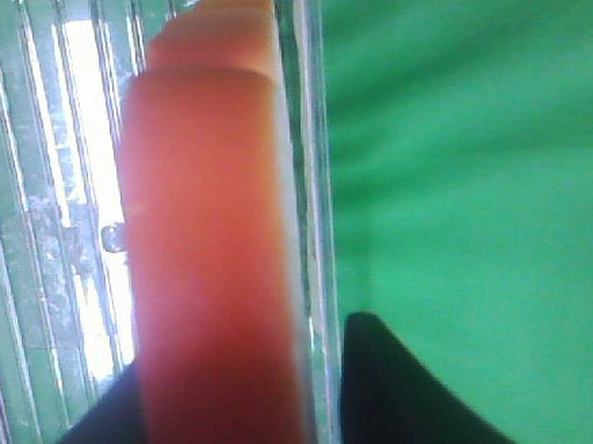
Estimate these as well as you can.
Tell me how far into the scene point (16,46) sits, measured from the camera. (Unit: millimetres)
Close to 199 millimetres.
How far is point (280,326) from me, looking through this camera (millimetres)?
75 millimetres from the camera.
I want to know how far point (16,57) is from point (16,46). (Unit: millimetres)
3 millimetres
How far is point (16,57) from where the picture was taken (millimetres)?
It's 200 millimetres away.
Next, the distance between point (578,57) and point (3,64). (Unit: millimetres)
175 millimetres or so.
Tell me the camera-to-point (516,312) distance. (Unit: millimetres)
238 millimetres.
